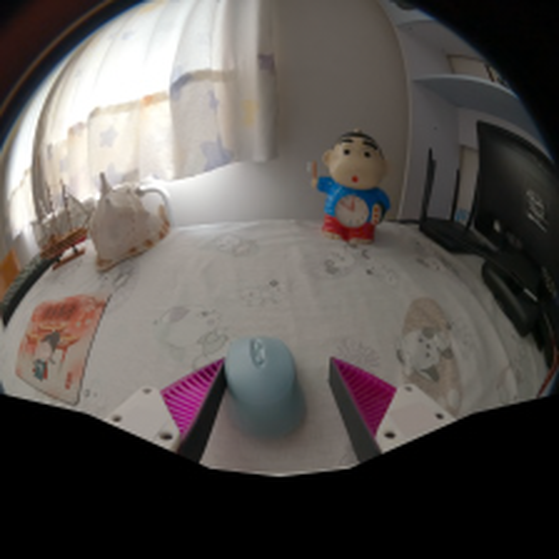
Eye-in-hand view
Say how much deeper point column 153, row 250 sits than point column 153, row 360. Answer: Approx. 19.4 cm
camera to point column 410, row 205 distance pls Answer: Approx. 65.8 cm
Depth estimate for point column 153, row 158, please. Answer: Approx. 49.3 cm
Estimate the distance between the camera and point column 413, row 343. Answer: Approx. 21.5 cm
